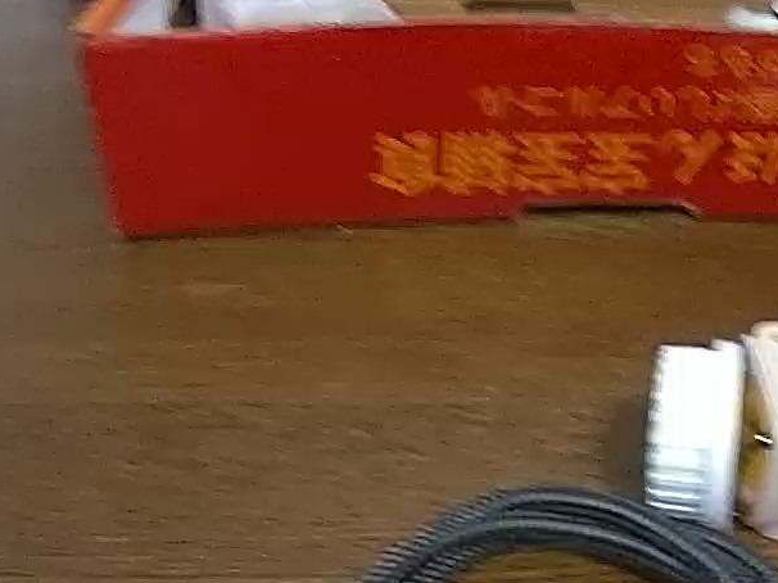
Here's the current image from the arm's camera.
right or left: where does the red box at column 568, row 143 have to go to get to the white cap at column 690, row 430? right
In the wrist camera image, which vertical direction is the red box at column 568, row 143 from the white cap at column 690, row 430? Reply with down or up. up
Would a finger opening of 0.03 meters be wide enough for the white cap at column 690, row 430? Yes.
